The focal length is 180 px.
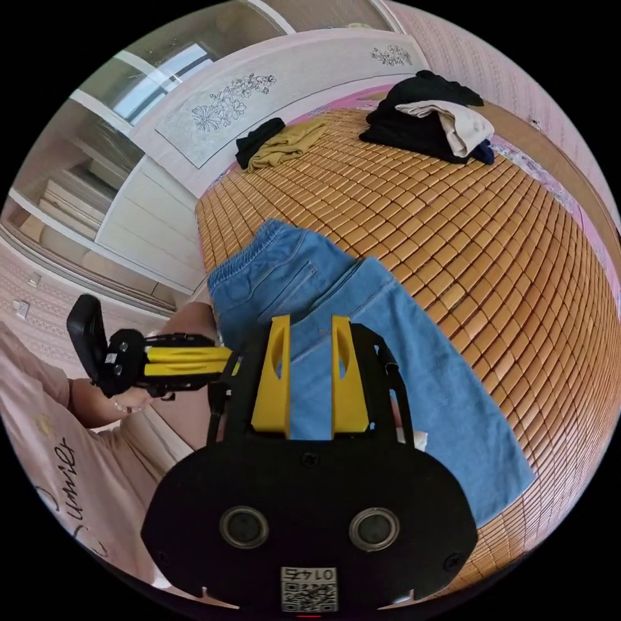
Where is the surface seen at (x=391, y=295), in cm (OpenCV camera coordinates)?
(9.6, -2.7, 20.4)

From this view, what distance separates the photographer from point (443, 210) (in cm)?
20.8

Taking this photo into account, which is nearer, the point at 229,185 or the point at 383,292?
the point at 383,292

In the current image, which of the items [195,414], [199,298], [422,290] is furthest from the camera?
[199,298]

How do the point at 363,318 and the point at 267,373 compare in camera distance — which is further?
the point at 363,318

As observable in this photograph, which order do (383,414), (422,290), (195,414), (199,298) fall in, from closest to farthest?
(383,414), (422,290), (195,414), (199,298)

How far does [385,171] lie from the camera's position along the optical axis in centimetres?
26.5

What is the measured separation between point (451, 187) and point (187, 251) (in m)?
1.27

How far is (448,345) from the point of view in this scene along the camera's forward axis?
0.572 feet

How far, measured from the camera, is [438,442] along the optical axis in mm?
159

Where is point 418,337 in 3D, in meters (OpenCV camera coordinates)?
(0.124, 0.022, 0.189)

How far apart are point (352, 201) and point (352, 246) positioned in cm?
10.2

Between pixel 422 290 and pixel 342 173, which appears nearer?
pixel 422 290

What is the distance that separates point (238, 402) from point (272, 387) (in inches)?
0.61

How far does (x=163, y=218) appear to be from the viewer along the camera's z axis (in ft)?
2.31

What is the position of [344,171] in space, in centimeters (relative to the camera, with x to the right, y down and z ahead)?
(7.0, -30.7, 30.5)

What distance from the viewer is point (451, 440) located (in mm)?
152

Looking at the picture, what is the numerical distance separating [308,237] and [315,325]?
13.0cm

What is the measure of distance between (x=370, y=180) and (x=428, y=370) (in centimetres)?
33.2

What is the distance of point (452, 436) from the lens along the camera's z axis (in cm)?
15.3

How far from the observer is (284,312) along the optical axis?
25.0cm

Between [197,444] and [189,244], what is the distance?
3.587 feet

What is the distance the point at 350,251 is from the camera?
0.25 m
